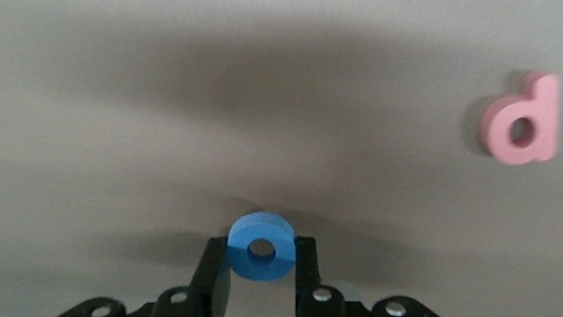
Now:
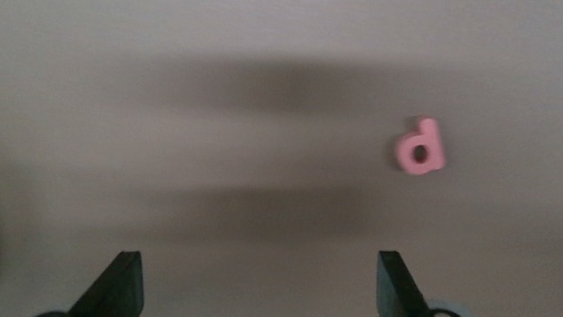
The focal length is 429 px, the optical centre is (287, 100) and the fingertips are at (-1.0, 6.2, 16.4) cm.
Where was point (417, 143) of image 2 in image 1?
[520, 115]
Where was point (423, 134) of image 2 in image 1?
[533, 99]
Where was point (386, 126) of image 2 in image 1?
[477, 80]
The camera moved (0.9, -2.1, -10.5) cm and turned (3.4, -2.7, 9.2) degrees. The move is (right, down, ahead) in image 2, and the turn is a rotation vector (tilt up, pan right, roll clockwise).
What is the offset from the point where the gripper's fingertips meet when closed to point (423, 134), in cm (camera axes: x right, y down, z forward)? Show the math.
Match in image 1: (533, 99)
Lens distortion: small
Corrected for the turn = (533, 99) rotated by (-3.4, 2.7, -9.2) degrees = (559, 83)
Parallax in x = 559 - 423 = 136 px
Pixels from centre = 559 - 287 = 272 px
Depth = (focal length · move right - pixels from centre · move ahead) / parallax = (429 · 0.9 - 272 · (-10.5)) / 136 = (386.1 - (-2856)) / 136 = 3242.1 / 136 = 23.8 cm
Right of the camera = (x - centre x) · depth / focal length = (423 - 287) · 23.8 / 429 = 7.5 cm
Down from the camera = (y - centre y) · depth / focal length = (134 - 100) · 23.8 / 429 = 1.9 cm
Offset = (right, down, depth) - fingertips = (7.5, 1.9, 23.8) - (-1.0, 6.2, 16.4) = (8.5, -4.3, 7.4) cm
If I closed now, would that point be between the fingertips? no
